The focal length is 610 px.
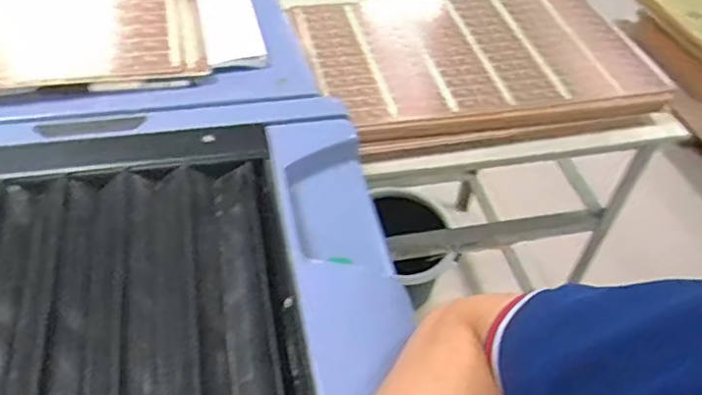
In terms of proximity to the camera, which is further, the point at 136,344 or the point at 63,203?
the point at 63,203

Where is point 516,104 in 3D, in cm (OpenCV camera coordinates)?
(22.6, -12.7, 83.4)

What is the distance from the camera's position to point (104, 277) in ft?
1.38

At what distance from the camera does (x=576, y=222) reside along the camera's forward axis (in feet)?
3.31

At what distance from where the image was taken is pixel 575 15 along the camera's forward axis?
1.00 meters

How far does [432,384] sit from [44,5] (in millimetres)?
490

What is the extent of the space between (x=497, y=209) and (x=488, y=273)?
7.73 inches

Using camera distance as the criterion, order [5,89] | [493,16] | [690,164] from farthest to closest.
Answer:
1. [690,164]
2. [493,16]
3. [5,89]

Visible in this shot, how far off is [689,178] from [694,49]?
508 millimetres

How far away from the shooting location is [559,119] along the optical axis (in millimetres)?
847

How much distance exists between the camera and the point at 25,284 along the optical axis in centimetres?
41.6

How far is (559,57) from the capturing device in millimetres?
913

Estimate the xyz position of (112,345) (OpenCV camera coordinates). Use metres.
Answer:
(-0.153, 0.095, 0.392)

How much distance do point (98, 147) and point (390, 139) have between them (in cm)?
41.7

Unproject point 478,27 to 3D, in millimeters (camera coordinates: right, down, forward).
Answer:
(198, -266, 949)

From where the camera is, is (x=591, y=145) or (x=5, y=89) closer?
(x=5, y=89)

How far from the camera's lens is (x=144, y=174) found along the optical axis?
0.48 metres

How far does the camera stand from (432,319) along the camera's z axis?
0.34 metres

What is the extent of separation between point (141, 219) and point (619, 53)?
0.77 metres

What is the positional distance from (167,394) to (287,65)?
0.31 m

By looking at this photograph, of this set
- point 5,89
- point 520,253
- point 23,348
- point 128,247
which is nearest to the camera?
point 23,348

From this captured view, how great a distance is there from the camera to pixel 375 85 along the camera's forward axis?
2.725 ft

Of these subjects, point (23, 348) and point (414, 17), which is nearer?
point (23, 348)
